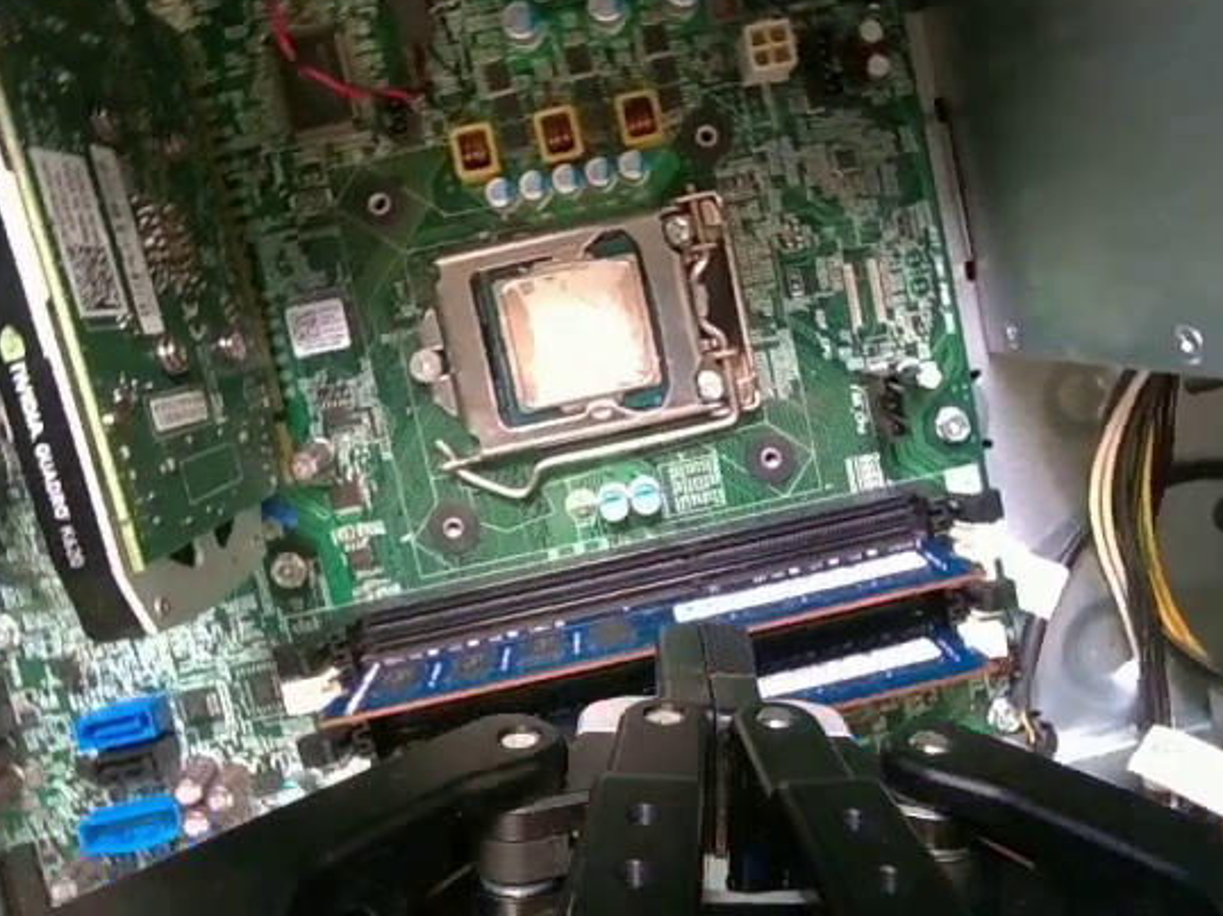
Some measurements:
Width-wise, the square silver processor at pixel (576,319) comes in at 3.2 cm.
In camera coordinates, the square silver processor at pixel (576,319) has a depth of 20.0 cm.
